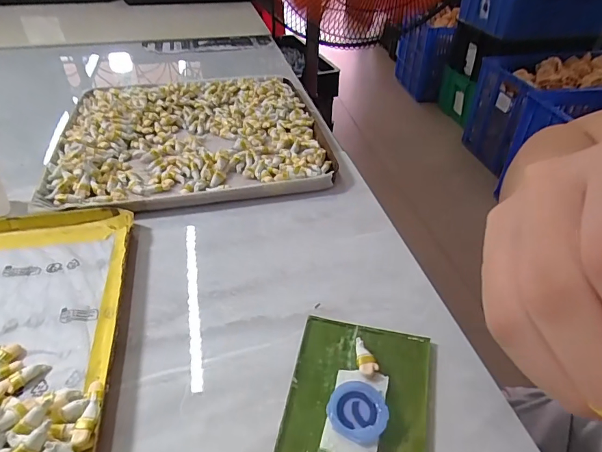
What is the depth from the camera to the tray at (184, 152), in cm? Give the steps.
Opposite edges: (36, 189), (338, 167)
Actual size parallel to the image plane ≈ 29.2 cm
Apparent size = sqrt((338 - 36)^2 + (189 - 167)^2) = 303 px
Focal length ≈ 400 px
Distance = focal length * actual size / apparent size = 400 * 29.2 / 303 = 38.5 cm
